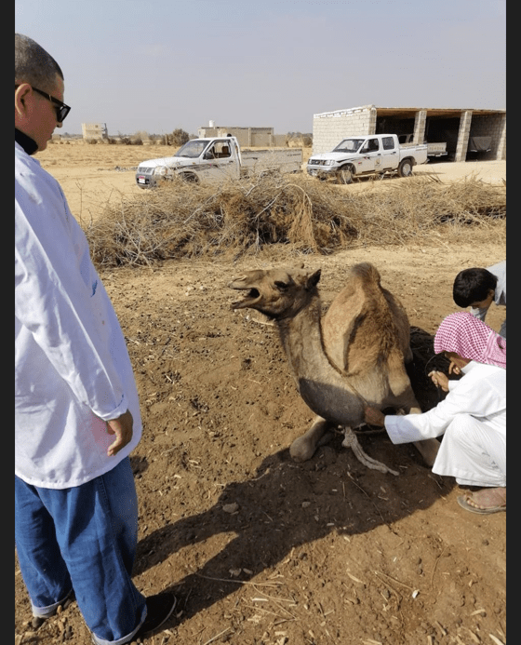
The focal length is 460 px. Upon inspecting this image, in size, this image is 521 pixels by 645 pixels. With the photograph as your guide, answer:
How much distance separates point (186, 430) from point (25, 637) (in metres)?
1.84

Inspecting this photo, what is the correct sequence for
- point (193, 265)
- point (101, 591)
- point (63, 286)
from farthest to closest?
point (193, 265) > point (101, 591) > point (63, 286)

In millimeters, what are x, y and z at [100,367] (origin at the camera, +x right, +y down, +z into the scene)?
(-580, 161, 1673)

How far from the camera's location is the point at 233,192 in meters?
9.64

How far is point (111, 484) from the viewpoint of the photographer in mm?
2092

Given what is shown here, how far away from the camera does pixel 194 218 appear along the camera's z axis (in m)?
9.59

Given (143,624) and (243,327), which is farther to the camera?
(243,327)

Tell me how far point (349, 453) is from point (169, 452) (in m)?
1.48

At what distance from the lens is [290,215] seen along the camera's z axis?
32.9 feet

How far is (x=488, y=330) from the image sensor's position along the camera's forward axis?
3633 millimetres

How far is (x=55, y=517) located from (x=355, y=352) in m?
2.59

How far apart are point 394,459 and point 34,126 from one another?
3.39 meters

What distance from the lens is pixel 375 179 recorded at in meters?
20.5

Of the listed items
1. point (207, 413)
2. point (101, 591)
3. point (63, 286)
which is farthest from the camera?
point (207, 413)

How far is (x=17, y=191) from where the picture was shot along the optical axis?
4.97ft

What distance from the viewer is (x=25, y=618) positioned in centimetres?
264

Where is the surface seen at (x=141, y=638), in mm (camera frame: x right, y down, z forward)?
(-630, 1680, 2457)

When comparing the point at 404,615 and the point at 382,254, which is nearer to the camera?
the point at 404,615

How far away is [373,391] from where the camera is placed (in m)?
3.73

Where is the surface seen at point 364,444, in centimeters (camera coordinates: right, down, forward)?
(88, 103, 393)

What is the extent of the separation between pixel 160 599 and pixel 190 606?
0.60 feet

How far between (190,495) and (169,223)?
700 centimetres

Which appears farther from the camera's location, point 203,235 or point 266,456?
point 203,235
